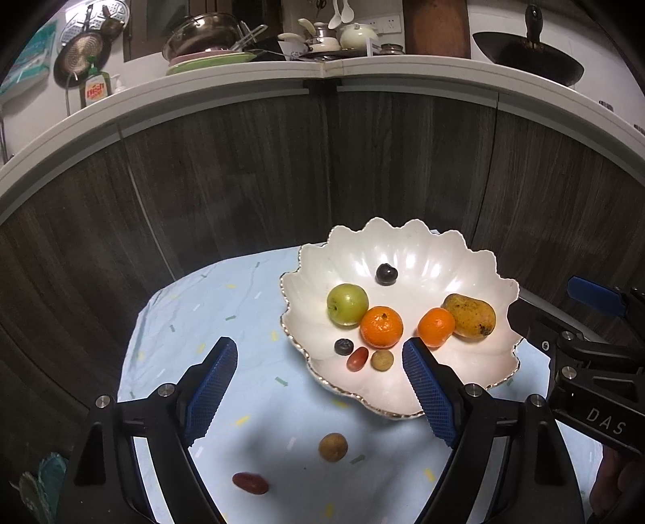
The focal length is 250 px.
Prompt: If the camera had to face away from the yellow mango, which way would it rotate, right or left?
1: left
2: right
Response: 1

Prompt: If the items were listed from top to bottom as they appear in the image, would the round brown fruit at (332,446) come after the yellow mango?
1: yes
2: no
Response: 1

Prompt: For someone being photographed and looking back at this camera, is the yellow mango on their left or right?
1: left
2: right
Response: 1

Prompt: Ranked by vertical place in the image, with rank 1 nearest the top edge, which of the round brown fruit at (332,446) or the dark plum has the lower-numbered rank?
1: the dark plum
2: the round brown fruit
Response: 1

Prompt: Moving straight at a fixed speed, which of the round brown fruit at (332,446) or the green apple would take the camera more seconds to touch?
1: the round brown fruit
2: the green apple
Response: 2

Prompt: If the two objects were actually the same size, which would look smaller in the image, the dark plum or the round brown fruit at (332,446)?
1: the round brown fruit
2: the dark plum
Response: 2

